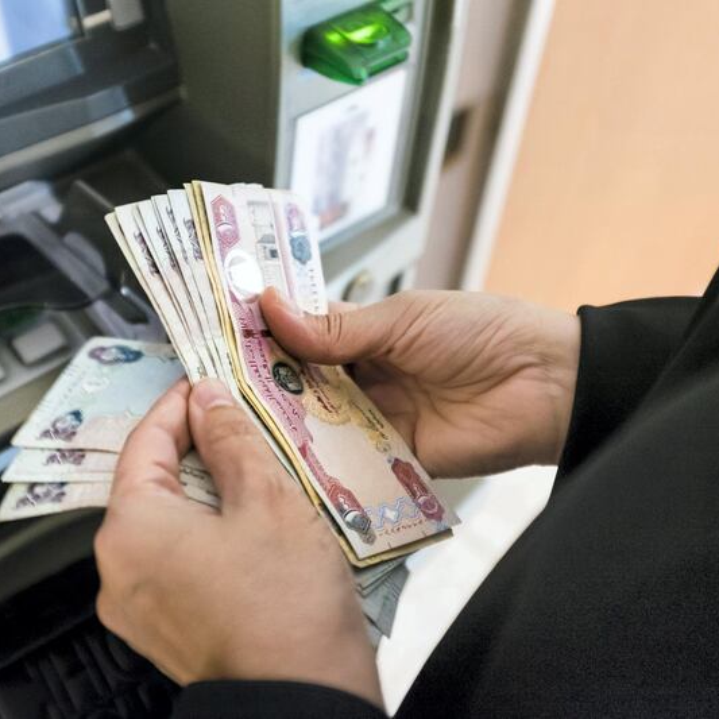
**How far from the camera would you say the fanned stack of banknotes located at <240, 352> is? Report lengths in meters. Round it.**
approx. 0.42 m

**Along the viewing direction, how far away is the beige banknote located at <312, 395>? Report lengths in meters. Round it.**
approx. 0.44 m

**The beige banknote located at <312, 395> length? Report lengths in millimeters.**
approx. 151 mm

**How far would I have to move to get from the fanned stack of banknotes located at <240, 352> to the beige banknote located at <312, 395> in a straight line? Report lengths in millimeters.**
approx. 39 mm

